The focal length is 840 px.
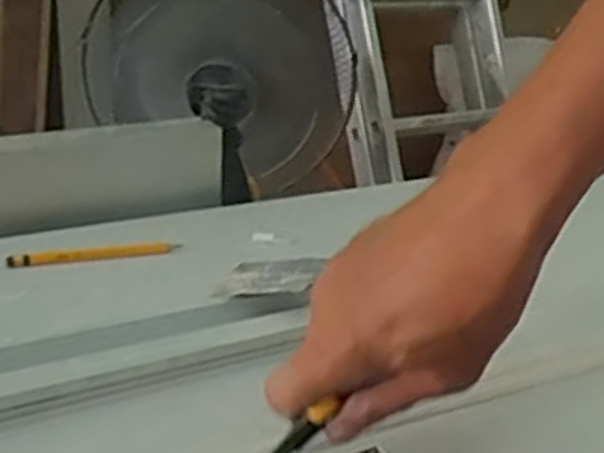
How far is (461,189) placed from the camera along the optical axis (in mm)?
328

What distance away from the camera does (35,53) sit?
1.588m

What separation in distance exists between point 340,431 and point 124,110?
3.326ft

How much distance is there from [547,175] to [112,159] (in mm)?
412

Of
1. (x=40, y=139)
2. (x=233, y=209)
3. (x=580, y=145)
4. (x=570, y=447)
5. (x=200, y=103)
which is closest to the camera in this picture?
(x=580, y=145)

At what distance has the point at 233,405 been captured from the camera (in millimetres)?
452

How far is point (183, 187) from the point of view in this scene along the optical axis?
27.28 inches

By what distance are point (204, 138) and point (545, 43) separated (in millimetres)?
1855

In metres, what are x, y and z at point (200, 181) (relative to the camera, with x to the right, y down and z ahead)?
(-0.085, -0.037, 0.700)

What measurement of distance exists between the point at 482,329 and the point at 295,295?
173mm

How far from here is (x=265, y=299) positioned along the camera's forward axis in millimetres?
493

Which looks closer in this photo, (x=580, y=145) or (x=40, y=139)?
(x=580, y=145)

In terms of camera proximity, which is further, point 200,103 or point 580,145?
point 200,103

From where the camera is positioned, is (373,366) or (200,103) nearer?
(373,366)

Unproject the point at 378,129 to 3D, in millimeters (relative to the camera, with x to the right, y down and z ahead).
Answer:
(149, -190, 1634)

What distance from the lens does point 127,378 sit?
1.424 ft

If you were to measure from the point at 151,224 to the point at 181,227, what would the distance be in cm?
2.4

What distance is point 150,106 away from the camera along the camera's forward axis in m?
1.303

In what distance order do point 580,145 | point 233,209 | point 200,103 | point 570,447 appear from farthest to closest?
point 200,103 > point 233,209 > point 570,447 > point 580,145

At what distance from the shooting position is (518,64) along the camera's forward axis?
227.7 cm

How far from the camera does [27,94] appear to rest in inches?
63.71

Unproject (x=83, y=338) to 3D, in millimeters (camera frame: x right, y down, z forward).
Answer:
(-118, 61, 455)

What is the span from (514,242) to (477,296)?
2.6 centimetres
